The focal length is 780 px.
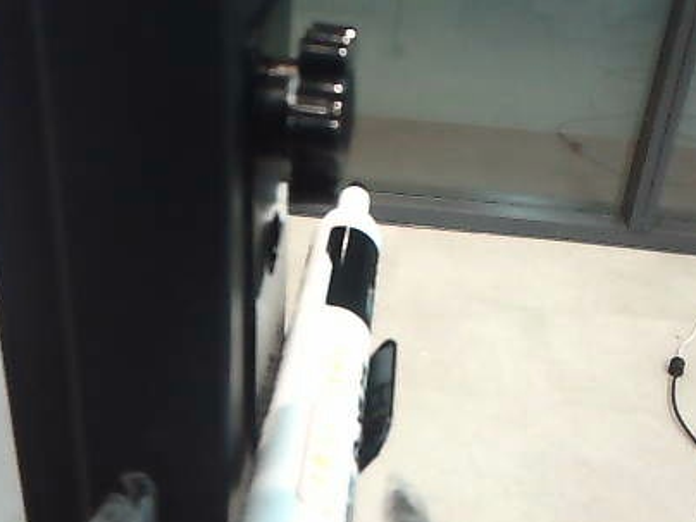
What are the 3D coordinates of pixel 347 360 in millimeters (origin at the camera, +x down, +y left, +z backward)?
(16, 0, -124)

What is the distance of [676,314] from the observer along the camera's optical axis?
5.623 ft

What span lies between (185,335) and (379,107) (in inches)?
64.07

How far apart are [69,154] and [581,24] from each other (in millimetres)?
1651

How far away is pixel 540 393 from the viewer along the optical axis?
1.444m

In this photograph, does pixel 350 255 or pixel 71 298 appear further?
pixel 350 255

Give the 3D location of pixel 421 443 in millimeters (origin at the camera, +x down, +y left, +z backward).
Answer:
(295, -119, -1299)

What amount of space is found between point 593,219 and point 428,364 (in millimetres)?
606

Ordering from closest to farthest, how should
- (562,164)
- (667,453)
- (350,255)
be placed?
1. (350,255)
2. (667,453)
3. (562,164)

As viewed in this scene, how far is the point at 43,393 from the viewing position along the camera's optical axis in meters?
0.108

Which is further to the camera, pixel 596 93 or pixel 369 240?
pixel 596 93

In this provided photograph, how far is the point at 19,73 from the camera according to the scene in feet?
0.271

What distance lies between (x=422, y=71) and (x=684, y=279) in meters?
0.789

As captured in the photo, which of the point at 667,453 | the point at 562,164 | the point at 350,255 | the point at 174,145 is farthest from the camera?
the point at 562,164

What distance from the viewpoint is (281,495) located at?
0.101 m

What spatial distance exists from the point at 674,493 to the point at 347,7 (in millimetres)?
1070

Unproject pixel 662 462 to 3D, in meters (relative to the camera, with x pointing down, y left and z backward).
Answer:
(0.334, -0.524, -1.346)

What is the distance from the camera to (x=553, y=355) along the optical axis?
1.540m

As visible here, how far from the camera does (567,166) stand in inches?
69.21

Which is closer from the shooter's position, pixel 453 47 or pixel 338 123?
pixel 338 123

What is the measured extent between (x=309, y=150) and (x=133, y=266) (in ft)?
0.079

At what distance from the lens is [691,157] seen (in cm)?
174.8

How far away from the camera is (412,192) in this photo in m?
1.780
